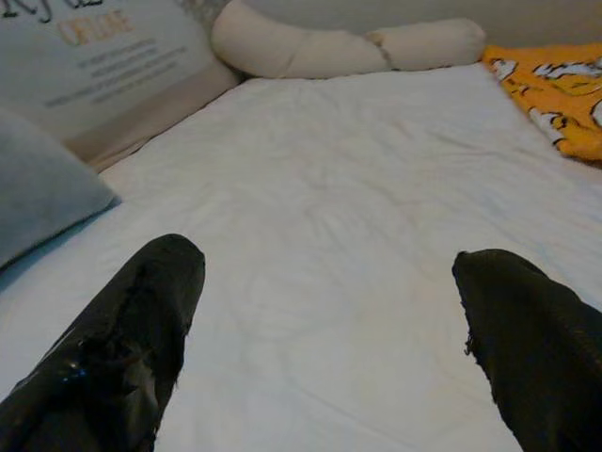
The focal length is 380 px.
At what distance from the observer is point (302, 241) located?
1.503 feet

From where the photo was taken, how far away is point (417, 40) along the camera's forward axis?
1032mm

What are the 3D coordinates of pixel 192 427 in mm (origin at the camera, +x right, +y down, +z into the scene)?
(-81, 152, 286)

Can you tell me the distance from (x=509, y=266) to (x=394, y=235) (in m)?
0.366

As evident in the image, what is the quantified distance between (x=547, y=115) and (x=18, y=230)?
809mm

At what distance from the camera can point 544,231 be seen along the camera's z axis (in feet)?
1.368

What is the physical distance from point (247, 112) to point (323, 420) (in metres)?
0.767

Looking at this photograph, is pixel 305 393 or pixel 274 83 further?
pixel 274 83

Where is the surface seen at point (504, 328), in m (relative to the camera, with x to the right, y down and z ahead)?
(0.043, 0.022, 0.080)

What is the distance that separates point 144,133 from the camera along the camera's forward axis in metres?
0.815

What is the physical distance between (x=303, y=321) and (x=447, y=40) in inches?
37.68

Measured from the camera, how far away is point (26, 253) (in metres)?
0.507

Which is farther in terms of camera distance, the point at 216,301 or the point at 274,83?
the point at 274,83

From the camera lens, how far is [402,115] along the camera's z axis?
2.534ft

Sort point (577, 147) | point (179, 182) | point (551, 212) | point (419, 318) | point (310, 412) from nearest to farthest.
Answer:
point (310, 412) → point (419, 318) → point (551, 212) → point (577, 147) → point (179, 182)

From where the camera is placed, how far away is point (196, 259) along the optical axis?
0.331 ft

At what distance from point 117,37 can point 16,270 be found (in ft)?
1.711

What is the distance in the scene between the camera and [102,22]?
0.738 meters

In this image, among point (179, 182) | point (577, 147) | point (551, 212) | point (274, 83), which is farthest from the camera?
point (274, 83)

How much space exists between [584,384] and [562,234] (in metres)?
0.424

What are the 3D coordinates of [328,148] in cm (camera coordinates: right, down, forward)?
(5.1, -13.6, 68.4)

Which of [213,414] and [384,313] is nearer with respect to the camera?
[213,414]

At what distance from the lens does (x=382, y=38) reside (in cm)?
107.9
